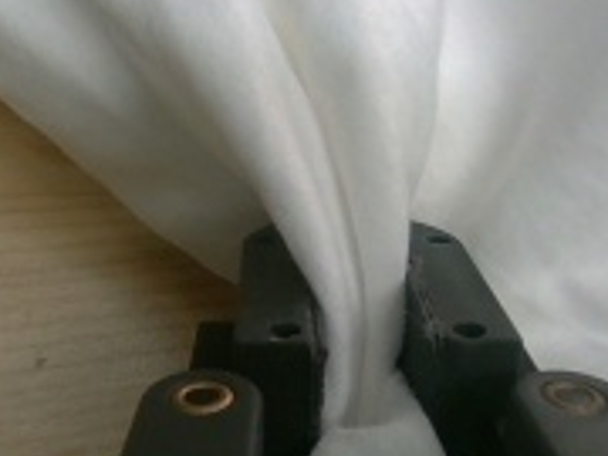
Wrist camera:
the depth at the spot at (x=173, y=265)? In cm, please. around 11.6 cm
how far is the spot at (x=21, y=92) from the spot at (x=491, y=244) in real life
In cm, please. around 7.5 cm
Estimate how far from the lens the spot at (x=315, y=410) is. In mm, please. around 80 mm
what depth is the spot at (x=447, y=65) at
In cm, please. around 14.4 cm
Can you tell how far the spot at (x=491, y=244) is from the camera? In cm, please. around 11.9 cm
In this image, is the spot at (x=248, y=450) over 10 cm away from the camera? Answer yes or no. no
